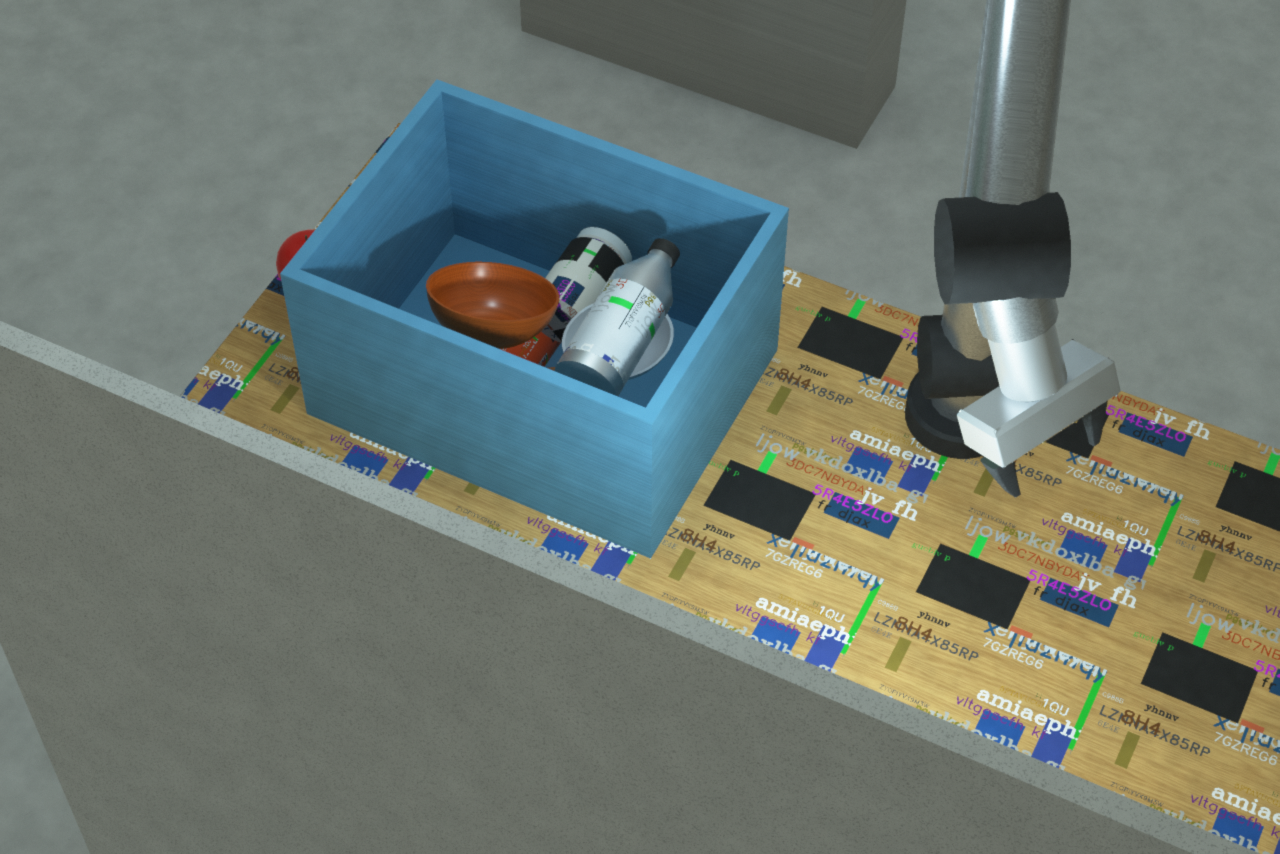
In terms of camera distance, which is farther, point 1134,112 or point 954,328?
point 1134,112

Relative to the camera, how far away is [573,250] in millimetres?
2281

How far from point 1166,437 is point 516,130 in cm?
74.0

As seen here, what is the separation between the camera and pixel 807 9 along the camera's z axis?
11.493ft

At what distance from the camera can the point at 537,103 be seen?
3.75 meters

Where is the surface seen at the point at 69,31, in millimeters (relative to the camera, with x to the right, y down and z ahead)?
(-990, -686, 3856)

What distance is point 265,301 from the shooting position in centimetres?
240.3

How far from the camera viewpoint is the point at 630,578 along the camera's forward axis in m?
2.19

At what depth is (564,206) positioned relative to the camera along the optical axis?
233.1cm

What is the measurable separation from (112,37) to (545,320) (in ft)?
6.38

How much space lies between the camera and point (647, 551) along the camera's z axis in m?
2.19

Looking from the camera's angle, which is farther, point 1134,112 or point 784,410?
point 1134,112

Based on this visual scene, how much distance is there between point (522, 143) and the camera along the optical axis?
2.29 meters

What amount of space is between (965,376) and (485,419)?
47.4cm

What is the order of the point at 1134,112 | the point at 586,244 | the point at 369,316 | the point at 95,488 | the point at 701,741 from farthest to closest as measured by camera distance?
the point at 1134,112
the point at 586,244
the point at 369,316
the point at 95,488
the point at 701,741

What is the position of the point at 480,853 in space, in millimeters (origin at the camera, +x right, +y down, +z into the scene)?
(-145, 387, 2019)

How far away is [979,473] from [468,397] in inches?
20.93
